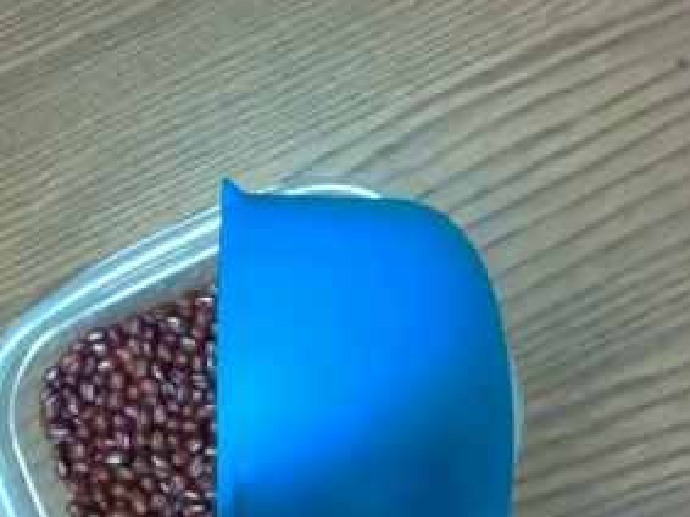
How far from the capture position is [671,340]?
29.8 cm

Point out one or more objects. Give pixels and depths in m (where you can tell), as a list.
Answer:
- clear tub [30,467]
- blue scoop [359,408]: 0.106 m

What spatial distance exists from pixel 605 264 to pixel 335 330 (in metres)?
0.215

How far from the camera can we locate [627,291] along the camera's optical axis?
0.987 feet

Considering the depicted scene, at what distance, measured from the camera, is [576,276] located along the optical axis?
30.2 centimetres

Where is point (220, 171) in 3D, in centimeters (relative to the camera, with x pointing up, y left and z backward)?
(3.4, 5.0, -31.4)

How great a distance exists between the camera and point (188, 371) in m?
0.260

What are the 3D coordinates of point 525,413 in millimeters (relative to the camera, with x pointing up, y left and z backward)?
(-57, -65, -297)

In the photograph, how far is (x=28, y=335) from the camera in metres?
0.235

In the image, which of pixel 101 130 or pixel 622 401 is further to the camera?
pixel 101 130

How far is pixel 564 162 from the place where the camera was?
1.011 feet

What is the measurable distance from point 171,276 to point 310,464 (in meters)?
0.155

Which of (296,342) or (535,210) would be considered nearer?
(296,342)

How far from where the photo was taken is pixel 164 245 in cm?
23.8

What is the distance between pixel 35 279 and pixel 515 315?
0.189m

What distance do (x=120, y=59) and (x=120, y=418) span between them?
5.97 inches

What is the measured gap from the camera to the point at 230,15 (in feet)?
1.057

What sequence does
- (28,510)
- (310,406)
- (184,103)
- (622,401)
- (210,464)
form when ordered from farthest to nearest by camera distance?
(184,103)
(622,401)
(210,464)
(28,510)
(310,406)
